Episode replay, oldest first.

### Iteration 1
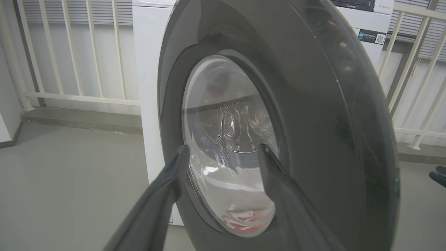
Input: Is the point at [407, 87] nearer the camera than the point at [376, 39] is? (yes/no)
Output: No
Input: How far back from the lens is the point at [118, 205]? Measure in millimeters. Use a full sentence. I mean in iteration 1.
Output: From where the picture was taken, the point at [118, 205] is about 672 mm away.
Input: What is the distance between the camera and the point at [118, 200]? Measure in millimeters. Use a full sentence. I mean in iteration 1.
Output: The distance between the lens and the point at [118, 200] is 689 mm.

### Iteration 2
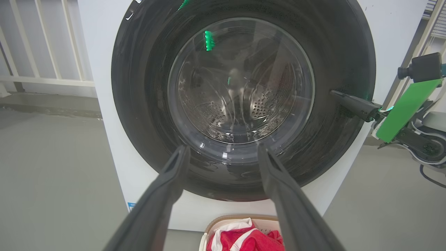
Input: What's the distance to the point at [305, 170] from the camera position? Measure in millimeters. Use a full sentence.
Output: The estimated depth of the point at [305, 170] from the camera is 406 mm.
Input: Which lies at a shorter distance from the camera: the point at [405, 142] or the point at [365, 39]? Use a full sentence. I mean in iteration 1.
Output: From the camera's viewpoint, the closer of the point at [405, 142] and the point at [365, 39] is the point at [365, 39].
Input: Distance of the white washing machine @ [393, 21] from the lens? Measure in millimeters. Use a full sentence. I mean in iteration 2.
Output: Seen from the camera, the white washing machine @ [393, 21] lies at a depth of 271 mm.
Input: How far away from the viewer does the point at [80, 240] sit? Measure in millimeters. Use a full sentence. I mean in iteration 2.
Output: The point at [80, 240] lies at roughly 492 mm from the camera.
